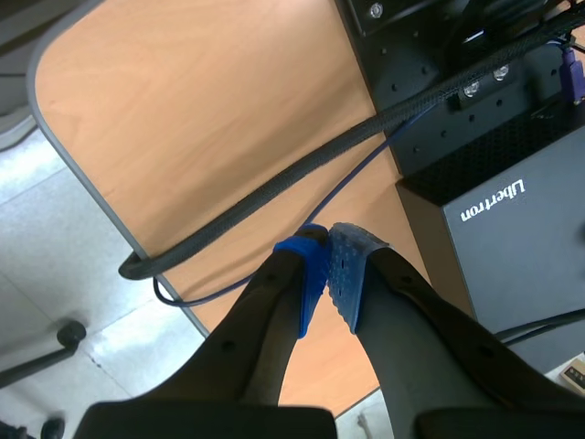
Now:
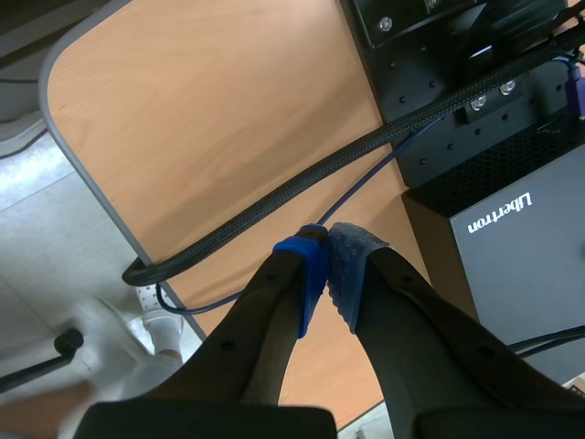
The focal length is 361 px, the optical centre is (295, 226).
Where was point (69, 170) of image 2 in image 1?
[63, 164]
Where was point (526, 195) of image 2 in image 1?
[519, 182]
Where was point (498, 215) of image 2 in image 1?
[491, 202]
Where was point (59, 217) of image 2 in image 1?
[57, 211]
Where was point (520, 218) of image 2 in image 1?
[514, 205]
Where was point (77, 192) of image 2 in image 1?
[73, 186]
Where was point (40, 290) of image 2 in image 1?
[41, 284]
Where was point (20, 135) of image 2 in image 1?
[14, 129]
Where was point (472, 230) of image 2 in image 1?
[465, 217]
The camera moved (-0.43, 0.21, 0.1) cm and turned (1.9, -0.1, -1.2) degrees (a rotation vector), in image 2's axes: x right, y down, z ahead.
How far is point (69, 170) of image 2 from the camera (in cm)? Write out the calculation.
Same point in image 1: (63, 164)
Lens distortion: small
With the camera's turn undone = (63, 164) rotated by (-1.9, 0.1, 1.2) degrees = (66, 172)
Disparity in x = 66 - 69 = -3 px, too small to triangulate
Depth by eye ~ 95.4 cm
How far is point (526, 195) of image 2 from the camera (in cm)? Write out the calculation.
Same point in image 1: (519, 182)
Lens distortion: small
With the camera's turn undone = (519, 182) rotated by (-1.9, 0.1, 1.2) degrees = (520, 199)
Disparity in x = 520 - 526 = -6 px, too small to triangulate
Depth by eye ~ 28.1 cm
